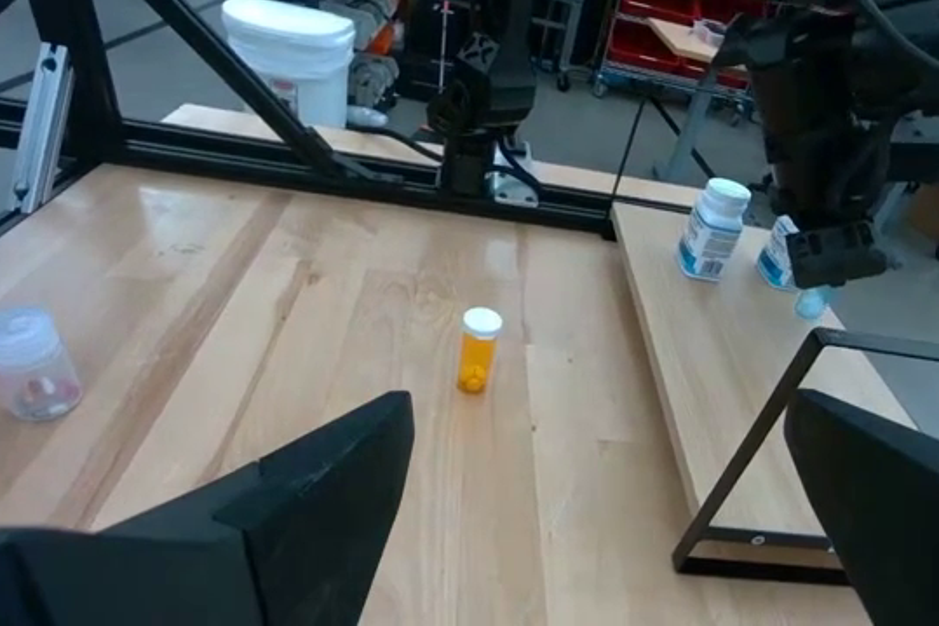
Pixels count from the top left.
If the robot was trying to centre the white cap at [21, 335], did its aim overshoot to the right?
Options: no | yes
yes
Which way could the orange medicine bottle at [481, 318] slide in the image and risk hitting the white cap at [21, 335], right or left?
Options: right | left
left
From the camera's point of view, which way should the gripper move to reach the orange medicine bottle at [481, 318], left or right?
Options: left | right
left
